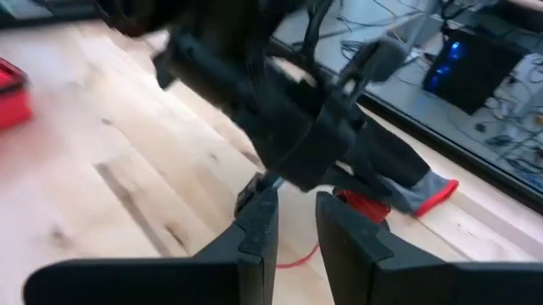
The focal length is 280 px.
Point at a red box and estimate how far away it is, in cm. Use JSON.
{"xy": [15, 111], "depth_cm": 28.0}
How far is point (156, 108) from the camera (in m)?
0.349
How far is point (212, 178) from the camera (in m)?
0.288
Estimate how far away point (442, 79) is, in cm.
216.3
